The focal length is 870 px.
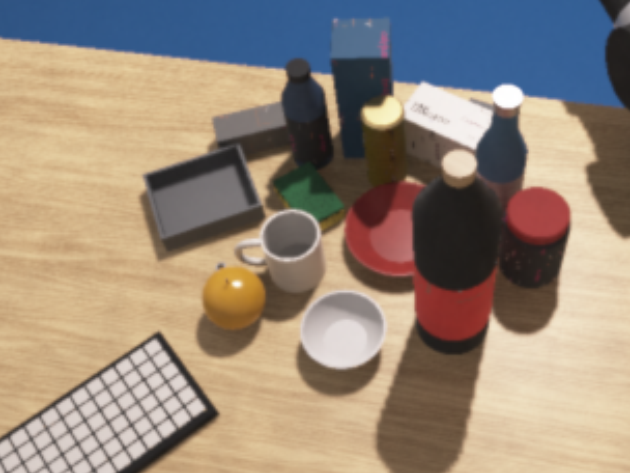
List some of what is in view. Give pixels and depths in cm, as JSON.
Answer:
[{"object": "bowl", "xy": [342, 328], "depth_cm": 103.2}, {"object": "plate", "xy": [384, 227], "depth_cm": 110.1}, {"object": "jar", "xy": [533, 237], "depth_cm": 94.2}, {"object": "can", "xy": [384, 140], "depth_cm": 104.2}]

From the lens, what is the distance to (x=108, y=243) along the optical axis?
3.741ft

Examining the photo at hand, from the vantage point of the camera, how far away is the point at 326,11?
2.444 meters

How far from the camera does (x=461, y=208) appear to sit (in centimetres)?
78.4

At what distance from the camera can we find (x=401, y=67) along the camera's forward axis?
2.301 meters

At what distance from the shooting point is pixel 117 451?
0.970 meters

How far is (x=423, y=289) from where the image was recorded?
35.54 inches

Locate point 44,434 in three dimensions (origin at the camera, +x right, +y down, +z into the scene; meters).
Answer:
(-0.298, 0.219, 0.991)

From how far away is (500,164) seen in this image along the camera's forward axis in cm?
95.9

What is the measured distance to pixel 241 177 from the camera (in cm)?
117.0
